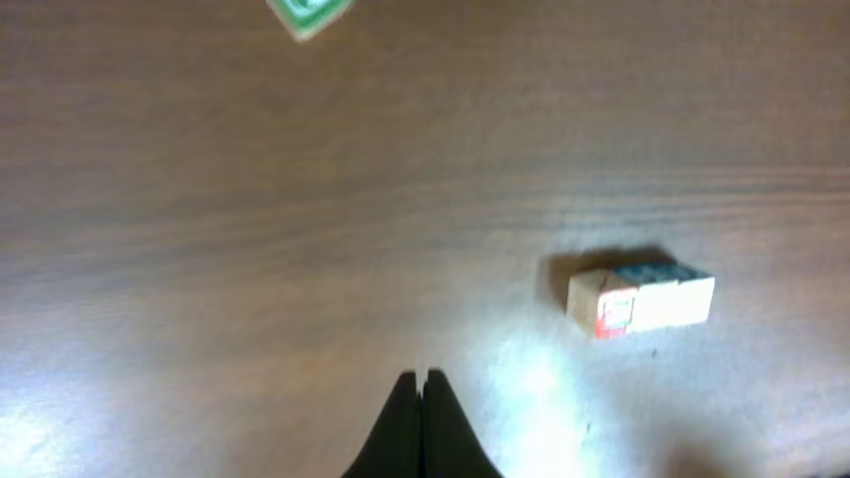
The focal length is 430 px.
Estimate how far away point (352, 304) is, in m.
0.254
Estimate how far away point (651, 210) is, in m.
0.291
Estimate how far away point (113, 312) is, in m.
0.221
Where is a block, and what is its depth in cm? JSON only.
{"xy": [627, 299], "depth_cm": 27.0}
